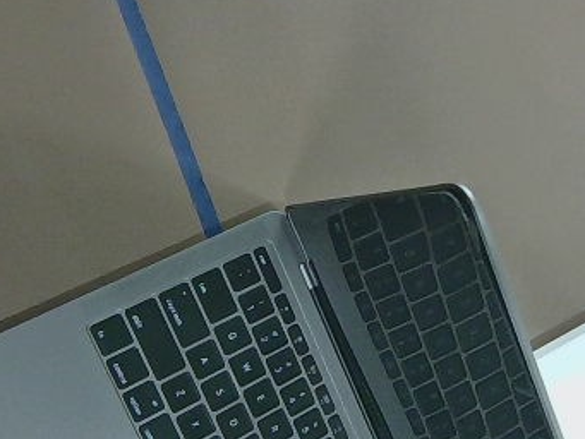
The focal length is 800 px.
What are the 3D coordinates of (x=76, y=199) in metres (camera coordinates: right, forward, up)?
(-0.109, 0.415, 0.010)

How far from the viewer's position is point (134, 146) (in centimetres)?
42.7

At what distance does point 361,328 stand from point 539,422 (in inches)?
7.51

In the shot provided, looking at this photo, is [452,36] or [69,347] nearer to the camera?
[69,347]

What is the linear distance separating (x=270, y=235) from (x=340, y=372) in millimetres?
89

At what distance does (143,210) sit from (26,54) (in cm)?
9.5

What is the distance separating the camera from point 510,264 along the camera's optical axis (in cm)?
50.5

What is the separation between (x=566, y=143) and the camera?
0.523 meters

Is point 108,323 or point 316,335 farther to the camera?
point 316,335

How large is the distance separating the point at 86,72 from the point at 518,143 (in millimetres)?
268

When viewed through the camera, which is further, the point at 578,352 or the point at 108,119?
the point at 578,352

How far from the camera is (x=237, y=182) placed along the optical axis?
445 mm

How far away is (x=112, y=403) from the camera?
414mm

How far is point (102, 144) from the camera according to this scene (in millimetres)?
421

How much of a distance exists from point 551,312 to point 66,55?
0.333 m

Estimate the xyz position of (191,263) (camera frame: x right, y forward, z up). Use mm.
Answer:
(-54, 431, -24)

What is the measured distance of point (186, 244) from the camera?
0.434 metres

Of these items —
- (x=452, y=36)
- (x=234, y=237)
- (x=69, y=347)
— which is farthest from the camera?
(x=452, y=36)

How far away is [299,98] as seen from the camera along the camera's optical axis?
46.0 cm

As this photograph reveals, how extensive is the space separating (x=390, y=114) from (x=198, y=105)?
116 millimetres

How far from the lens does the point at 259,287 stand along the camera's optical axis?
0.441m

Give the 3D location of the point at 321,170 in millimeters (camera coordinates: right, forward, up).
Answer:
(17, 462, 28)

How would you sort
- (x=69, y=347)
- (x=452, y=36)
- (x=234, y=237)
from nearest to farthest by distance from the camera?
(x=69, y=347)
(x=234, y=237)
(x=452, y=36)
